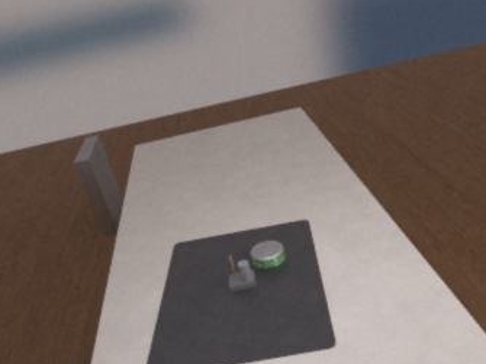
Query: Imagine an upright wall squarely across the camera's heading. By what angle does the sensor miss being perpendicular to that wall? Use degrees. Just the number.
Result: 66
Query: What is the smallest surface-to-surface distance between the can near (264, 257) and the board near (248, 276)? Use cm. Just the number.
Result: 2
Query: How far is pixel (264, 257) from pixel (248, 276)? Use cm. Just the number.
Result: 7
